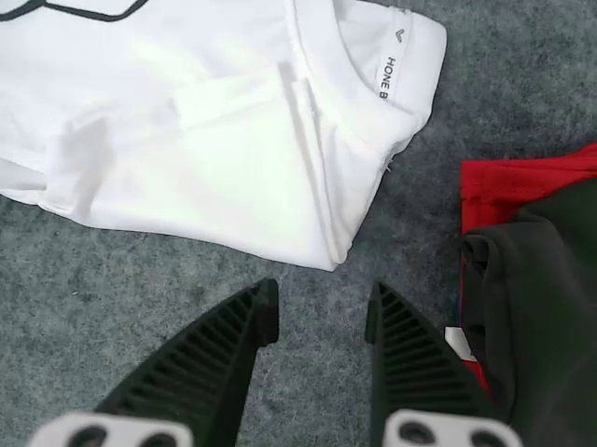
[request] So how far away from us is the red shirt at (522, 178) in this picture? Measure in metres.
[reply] I'd estimate 0.187 metres.
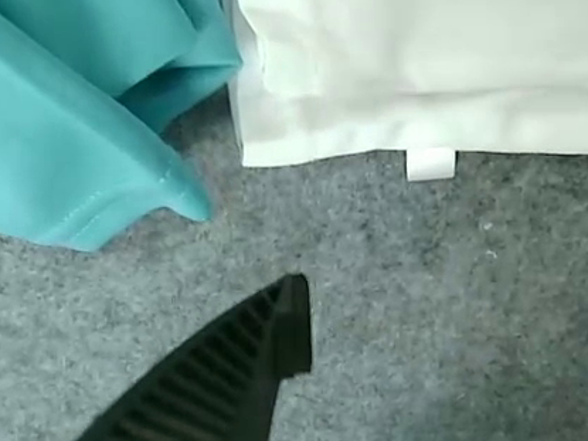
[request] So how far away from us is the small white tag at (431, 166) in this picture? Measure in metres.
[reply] I'd estimate 0.180 metres.
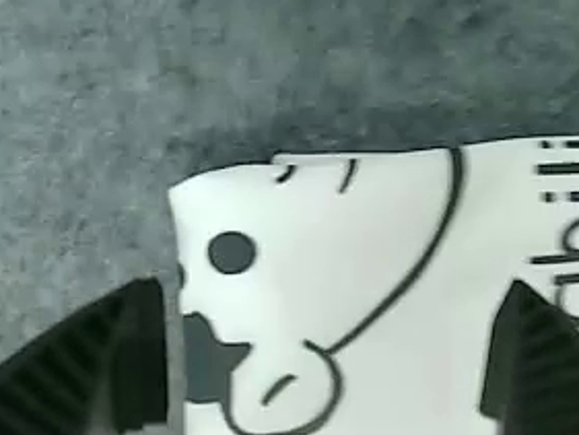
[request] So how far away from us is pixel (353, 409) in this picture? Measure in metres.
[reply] I'd estimate 0.219 metres.
